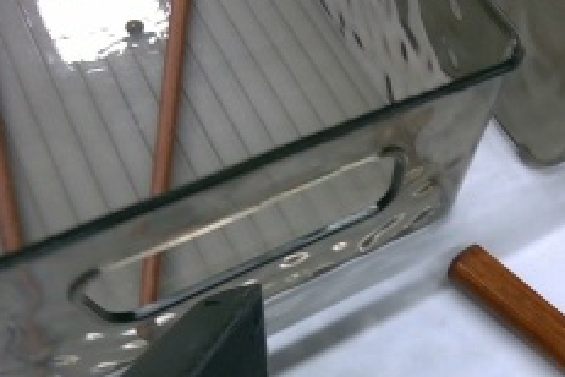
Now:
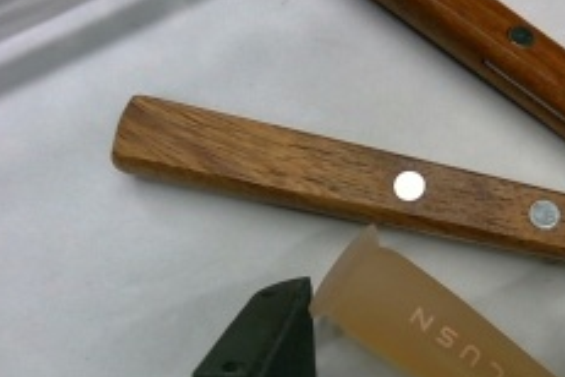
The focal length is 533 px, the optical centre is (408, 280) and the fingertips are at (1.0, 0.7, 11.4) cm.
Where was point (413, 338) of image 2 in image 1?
out of view
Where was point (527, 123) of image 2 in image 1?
out of view
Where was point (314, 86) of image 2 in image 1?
out of view
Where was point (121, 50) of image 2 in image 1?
[331, 356]
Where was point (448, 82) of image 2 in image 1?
out of view
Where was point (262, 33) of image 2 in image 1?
[429, 345]
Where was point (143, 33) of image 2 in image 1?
[346, 343]
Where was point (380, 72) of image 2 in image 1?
out of view
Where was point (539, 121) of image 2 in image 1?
out of view
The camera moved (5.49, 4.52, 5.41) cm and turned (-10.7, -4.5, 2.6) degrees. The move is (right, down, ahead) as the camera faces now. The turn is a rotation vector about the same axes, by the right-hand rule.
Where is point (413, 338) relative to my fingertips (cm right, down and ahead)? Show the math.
Same point in image 1: out of view, so can't triangulate
Depth ≈ 9.2 cm
Right of the camera = (x − centre x) × depth / focal length = (413 − 408) × 9.2 / 533 = 0.1 cm
Down from the camera = (y − centre y) × depth / focal length = (338 − 280) × 9.2 / 533 = 1.0 cm
From the fingertips = (right, down, depth) − fingertips = (0.1, 1.0, 9.2) − (1.0, 0.7, 11.4) = (-0.9, 0.3, -2.2) cm
If I closed now, would that point be between the fingertips? yes
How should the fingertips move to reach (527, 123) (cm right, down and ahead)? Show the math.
Same point in image 1: out of view, so can't triangulate
Depth ≈ 12.1 cm
Right of the camera = (x − centre x) × depth / focal length = (527 − 408) × 12.1 / 533 = 2.7 cm
Down from the camera = (y − centre y) × depth / focal length = (123 − 280) × 12.1 / 533 = -3.6 cm
From the fingertips = (right, down, depth) − fingertips = (2.7, -3.6, 12.1) − (1.0, 0.7, 11.4) = (1.7, -4.3, 0.7) cm
If I closed now, would that point be between the fingertips? no
